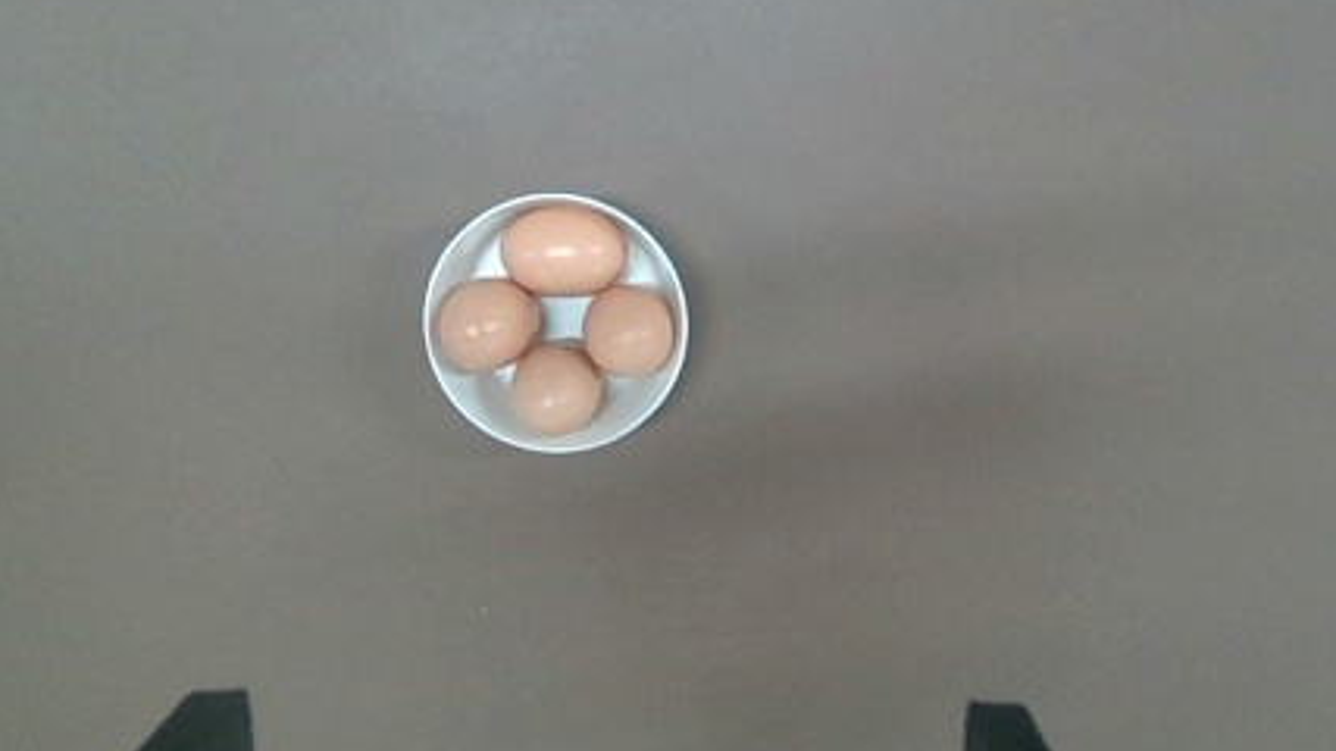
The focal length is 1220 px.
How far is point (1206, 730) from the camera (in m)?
0.623
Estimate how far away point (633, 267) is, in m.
0.573
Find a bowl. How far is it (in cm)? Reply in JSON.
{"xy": [633, 398], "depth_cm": 56.0}
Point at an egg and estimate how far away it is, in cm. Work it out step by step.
Location: (561, 248)
Opposite edges: (502, 250), (627, 250)
Span in the image = 627 − 502 = 125 px
True span ≈ 5.7 cm
Distance from the camera = focal length × true span ÷ span in the image = 1220 × 5.7 ÷ 125 = 55.6 cm
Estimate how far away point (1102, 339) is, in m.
0.593
